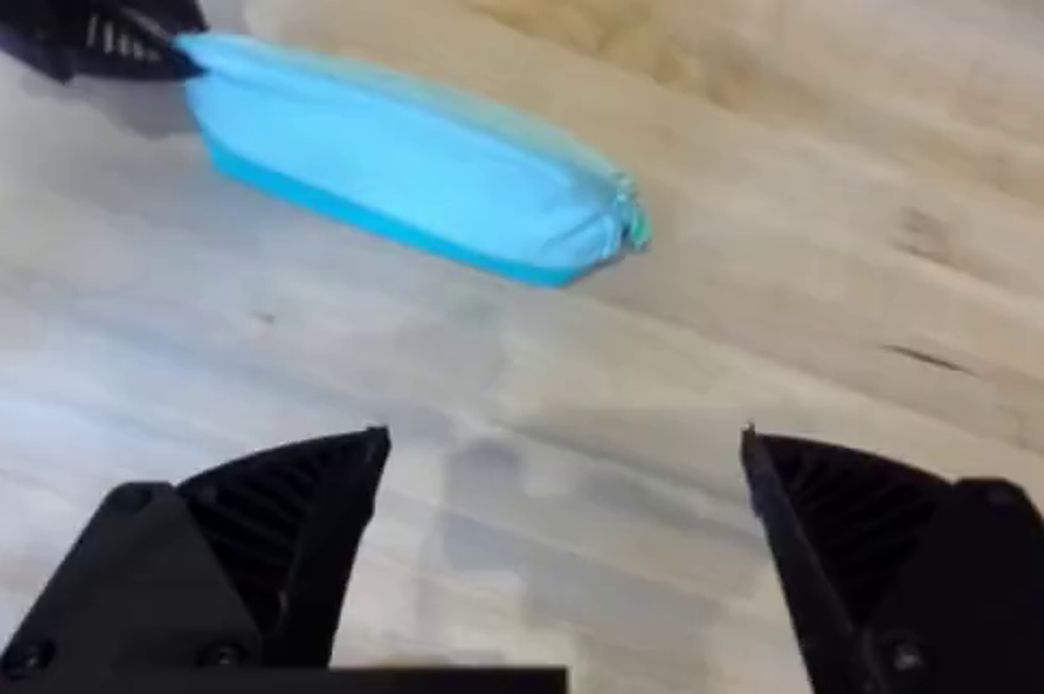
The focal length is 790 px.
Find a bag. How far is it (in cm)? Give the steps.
Pixel: (406, 160)
Edge pixels: (187, 88), (648, 238)
Span in pixels = sqrt((648 - 187)^2 + (238 - 88)^2) = 485 px
True span ≈ 25.3 cm
Depth = focal length * true span / span in pixels = 790 * 25.3 / 485 = 41.2 cm
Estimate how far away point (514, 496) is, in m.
0.455
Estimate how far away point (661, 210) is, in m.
0.467
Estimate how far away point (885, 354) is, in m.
0.474
